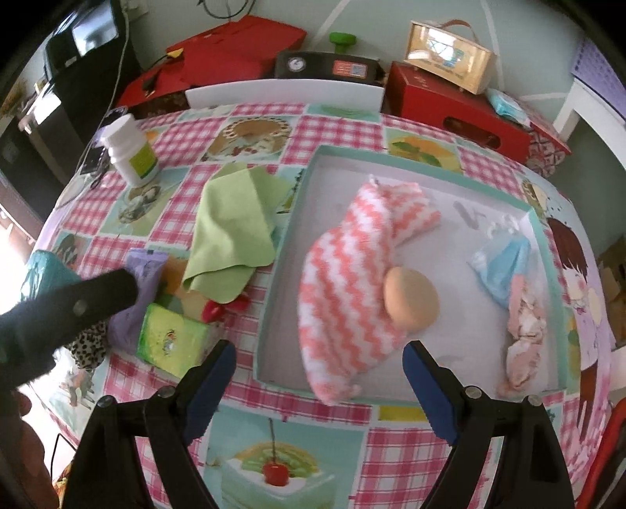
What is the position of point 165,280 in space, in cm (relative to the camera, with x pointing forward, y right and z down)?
(19.5, -14.3, 0.4)

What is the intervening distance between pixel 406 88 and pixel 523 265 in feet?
1.253

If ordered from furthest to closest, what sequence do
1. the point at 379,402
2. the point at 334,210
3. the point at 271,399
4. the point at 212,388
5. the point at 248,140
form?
1. the point at 248,140
2. the point at 334,210
3. the point at 271,399
4. the point at 379,402
5. the point at 212,388

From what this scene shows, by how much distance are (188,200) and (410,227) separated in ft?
0.785

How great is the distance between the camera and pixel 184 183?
256mm

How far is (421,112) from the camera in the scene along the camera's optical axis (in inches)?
14.11

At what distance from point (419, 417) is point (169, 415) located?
6.64 inches

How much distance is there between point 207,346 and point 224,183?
157 mm

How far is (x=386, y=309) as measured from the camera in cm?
16.2

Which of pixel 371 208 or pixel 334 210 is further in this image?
pixel 334 210

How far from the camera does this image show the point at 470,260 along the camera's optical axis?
205 millimetres

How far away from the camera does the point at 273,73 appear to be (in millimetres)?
330

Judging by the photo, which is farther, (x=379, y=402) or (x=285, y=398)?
(x=285, y=398)

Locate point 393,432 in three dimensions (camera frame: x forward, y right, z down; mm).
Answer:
(145, 57, 116)

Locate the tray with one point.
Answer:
(274, 305)

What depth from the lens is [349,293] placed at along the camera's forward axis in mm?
168

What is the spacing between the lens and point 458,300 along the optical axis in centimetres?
18.8

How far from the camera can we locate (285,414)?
0.504ft
